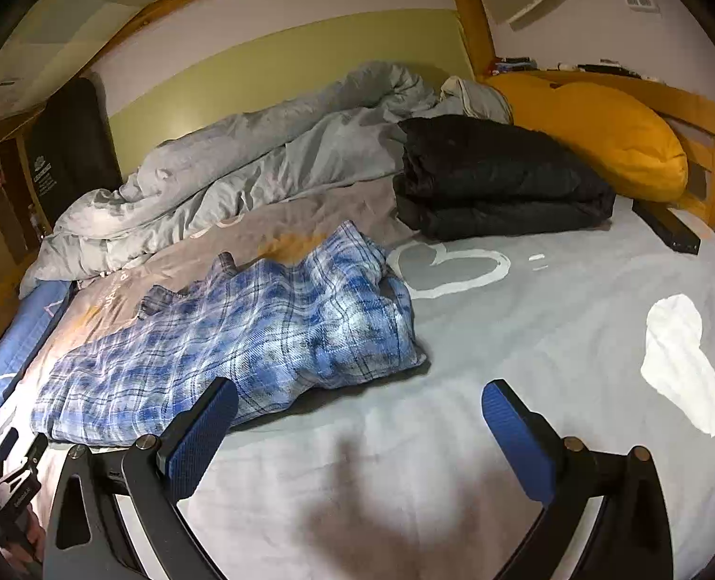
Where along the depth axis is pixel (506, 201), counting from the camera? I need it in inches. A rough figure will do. 12 inches.
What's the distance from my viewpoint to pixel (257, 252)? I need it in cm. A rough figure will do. 47 centimetres.
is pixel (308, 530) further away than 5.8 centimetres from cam Yep.
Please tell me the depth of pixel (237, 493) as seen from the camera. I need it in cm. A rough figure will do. 15 centimetres.
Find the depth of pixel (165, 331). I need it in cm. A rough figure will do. 29 centimetres.
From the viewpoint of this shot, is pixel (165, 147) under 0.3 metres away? Nope.
